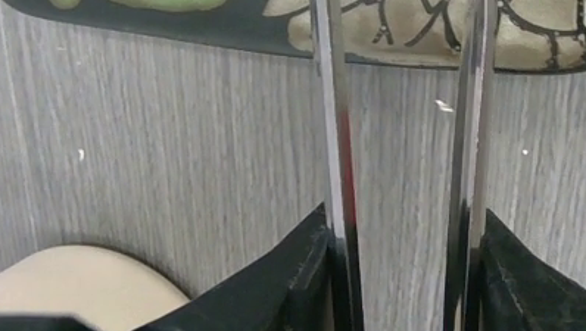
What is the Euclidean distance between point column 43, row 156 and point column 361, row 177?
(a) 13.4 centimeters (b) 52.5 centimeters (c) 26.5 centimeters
(a)

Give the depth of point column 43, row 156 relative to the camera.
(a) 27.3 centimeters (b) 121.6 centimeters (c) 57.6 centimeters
(a)

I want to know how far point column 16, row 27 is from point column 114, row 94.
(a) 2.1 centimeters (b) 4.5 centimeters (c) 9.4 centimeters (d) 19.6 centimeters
(b)

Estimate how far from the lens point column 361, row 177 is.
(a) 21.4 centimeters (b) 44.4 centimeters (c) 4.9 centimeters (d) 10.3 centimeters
(a)

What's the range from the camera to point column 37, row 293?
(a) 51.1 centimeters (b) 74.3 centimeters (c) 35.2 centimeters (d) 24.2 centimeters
(d)

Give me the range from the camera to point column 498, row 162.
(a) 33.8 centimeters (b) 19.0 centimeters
(b)

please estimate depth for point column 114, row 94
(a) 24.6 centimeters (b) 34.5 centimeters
(a)

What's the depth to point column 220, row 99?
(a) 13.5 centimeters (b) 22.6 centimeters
(b)

